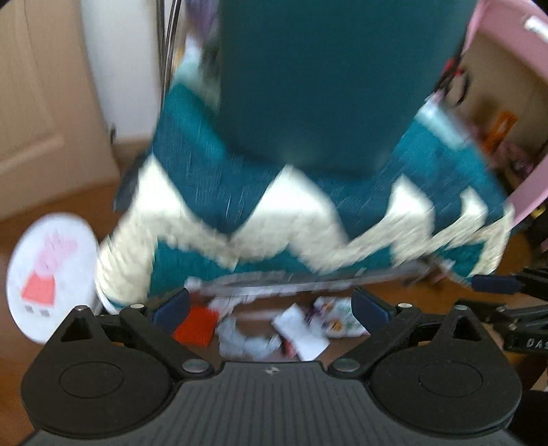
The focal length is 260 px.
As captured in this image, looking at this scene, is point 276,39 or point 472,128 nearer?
point 276,39

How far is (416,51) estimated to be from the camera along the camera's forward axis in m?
0.136

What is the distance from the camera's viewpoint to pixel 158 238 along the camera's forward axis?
254mm

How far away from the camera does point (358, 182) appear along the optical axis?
0.274 meters

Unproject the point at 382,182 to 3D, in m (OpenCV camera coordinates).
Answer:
(0.134, -0.055, 0.283)

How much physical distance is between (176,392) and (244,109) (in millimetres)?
222

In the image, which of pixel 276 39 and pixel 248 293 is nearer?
pixel 276 39

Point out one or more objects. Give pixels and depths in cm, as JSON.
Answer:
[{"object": "dark teal plastic bin", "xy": [329, 79], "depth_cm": 17.1}, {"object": "red scrap", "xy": [197, 326], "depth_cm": 52.3}, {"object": "teal-and-cream zigzag quilt", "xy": [308, 213], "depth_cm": 25.6}, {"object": "wooden floor", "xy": [404, 291], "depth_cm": 64.3}]

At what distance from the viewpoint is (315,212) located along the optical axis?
10.09 inches

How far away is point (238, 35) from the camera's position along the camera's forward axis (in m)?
0.154

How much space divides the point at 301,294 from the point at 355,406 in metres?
0.579

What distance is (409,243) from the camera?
13.13 inches

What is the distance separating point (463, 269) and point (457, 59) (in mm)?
529

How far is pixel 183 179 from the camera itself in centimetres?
24.5

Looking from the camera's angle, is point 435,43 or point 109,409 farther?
point 435,43

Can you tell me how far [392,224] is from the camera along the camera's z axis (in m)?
0.284

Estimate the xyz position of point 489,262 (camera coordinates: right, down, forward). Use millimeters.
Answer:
(492, 78, 413)
